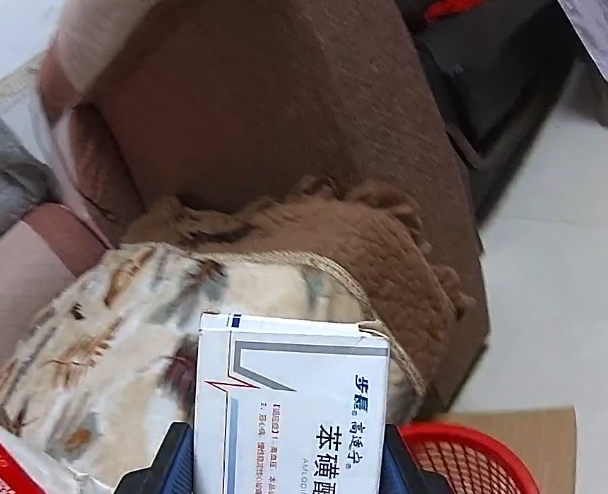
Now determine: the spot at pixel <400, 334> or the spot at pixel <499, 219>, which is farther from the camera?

The spot at pixel <499, 219>

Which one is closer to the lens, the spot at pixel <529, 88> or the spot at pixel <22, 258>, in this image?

The spot at pixel <22, 258>

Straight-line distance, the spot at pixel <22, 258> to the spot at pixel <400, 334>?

85.9 centimeters

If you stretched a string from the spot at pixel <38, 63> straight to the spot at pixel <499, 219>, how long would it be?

138.8 centimeters

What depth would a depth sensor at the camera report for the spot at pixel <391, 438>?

10.2 centimeters

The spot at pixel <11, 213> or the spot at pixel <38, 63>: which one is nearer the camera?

The spot at pixel <11, 213>

